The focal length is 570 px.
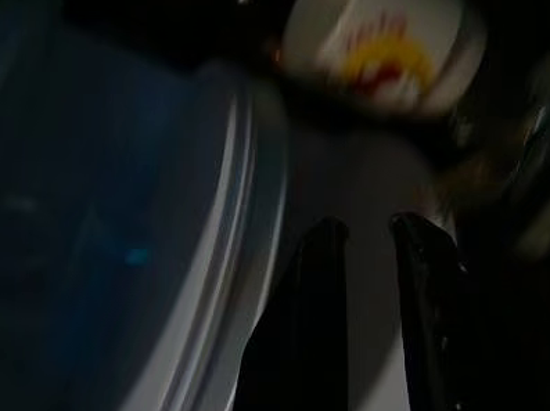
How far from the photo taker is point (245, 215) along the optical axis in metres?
0.195

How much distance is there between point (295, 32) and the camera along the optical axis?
0.958 ft

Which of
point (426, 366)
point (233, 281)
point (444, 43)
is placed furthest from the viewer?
point (444, 43)

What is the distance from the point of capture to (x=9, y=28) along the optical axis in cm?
18.5

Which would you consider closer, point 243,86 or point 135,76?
point 243,86

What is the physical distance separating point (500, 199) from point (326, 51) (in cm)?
10.5

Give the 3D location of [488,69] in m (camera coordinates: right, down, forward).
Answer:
(0.104, -0.066, 0.262)

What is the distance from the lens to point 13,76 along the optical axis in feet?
0.598

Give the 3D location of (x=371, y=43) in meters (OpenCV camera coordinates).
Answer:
(0.045, -0.076, 0.256)

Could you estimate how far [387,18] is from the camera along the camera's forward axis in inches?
9.77

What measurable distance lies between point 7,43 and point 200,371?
0.120m

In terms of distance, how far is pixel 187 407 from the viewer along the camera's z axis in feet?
0.601

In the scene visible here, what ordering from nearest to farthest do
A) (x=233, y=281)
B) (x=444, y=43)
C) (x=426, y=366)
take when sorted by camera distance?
1. (x=426, y=366)
2. (x=233, y=281)
3. (x=444, y=43)

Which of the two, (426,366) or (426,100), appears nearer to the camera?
(426,366)

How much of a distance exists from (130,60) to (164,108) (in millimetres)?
34

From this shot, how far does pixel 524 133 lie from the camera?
0.230 m

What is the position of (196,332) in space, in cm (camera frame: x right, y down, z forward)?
(-2.4, 4.0, 18.5)

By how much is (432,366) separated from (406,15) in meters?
0.214

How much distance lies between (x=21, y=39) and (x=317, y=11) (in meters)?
0.156

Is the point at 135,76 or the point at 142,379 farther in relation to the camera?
the point at 135,76

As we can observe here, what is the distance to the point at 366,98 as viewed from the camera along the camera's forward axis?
290mm

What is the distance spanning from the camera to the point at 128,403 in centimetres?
21.9

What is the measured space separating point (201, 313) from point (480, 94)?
0.556 ft
